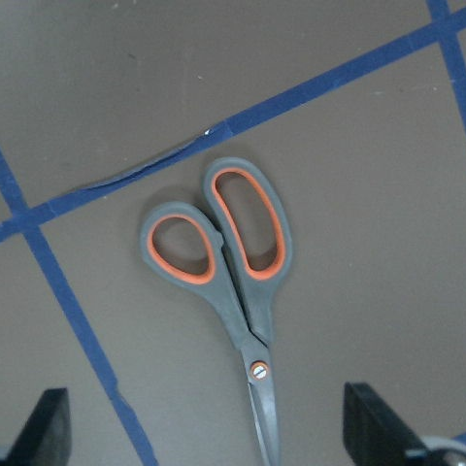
> How much should the claw move across and up or down to aim at the scissors (cm)?
Right 2.1 centimeters, up 2.2 centimeters
> Distance the end effector must still advance to draw even with the scissors (cm)?
8.9 centimeters
